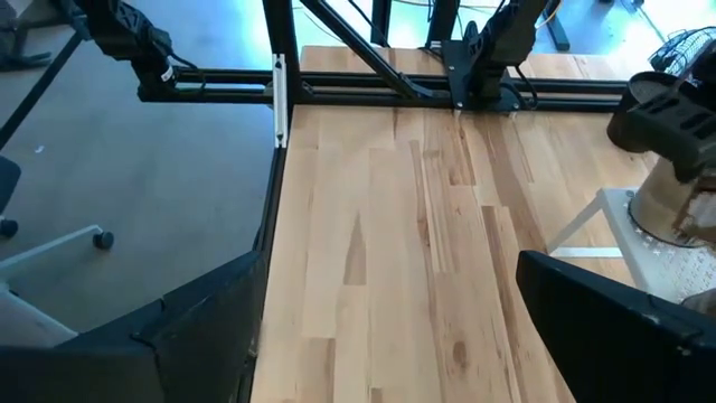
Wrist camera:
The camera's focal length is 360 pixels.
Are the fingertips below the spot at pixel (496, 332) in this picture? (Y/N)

N.

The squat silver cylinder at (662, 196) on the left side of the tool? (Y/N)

N

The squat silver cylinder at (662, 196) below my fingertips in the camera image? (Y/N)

N.

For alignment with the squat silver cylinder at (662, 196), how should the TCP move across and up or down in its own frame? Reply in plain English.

It's 27.1 cm to the right and 5.8 cm down.

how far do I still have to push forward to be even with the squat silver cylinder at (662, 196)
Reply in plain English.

Still 22.5 cm.

